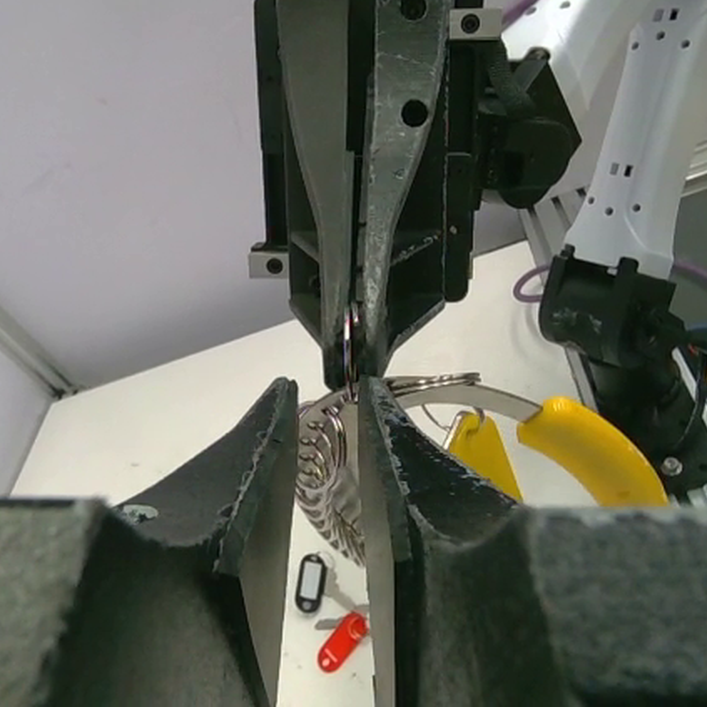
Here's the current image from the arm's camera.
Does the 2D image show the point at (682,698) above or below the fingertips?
Below

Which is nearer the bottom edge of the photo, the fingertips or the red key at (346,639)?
The red key at (346,639)

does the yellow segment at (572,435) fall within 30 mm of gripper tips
No

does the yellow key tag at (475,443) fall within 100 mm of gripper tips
Yes

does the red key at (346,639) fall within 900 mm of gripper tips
Yes

